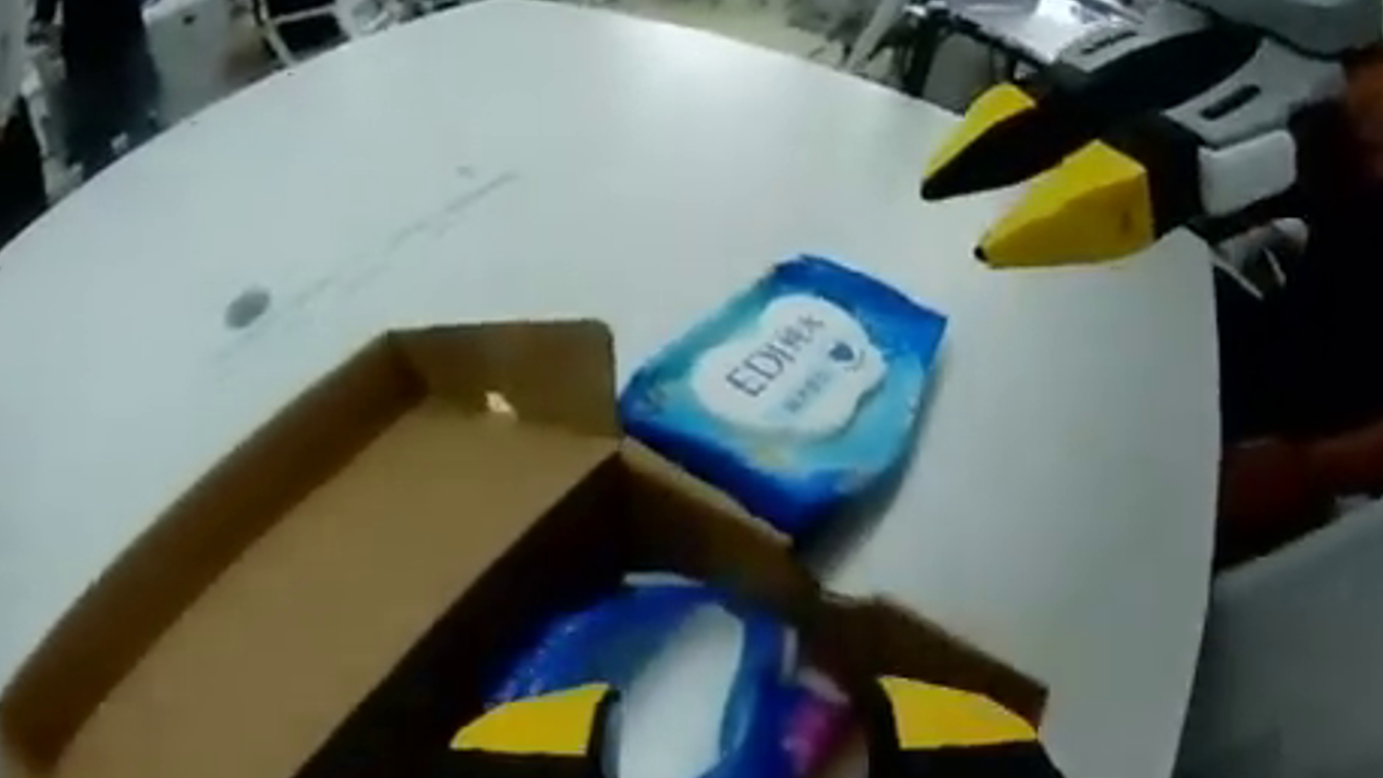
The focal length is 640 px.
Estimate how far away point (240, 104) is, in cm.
58.2
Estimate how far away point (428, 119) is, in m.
0.538
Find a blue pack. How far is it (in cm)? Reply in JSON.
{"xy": [788, 398], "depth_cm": 28.9}
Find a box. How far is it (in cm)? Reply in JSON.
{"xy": [322, 609], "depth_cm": 16.9}
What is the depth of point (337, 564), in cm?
18.9
